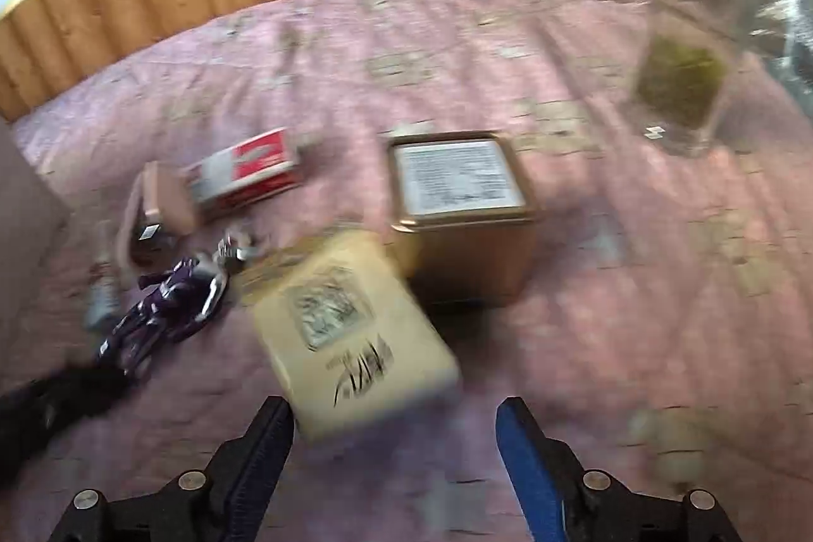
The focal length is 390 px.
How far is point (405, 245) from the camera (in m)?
0.12
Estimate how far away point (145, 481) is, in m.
0.12
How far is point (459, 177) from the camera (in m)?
0.12
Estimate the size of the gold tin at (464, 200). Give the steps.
Physical size: about 6.2 cm
Edge pixels: (462, 132), (467, 301)
Apparent size = sqrt((467 - 462)^2 + (301 - 132)^2) = 169 px
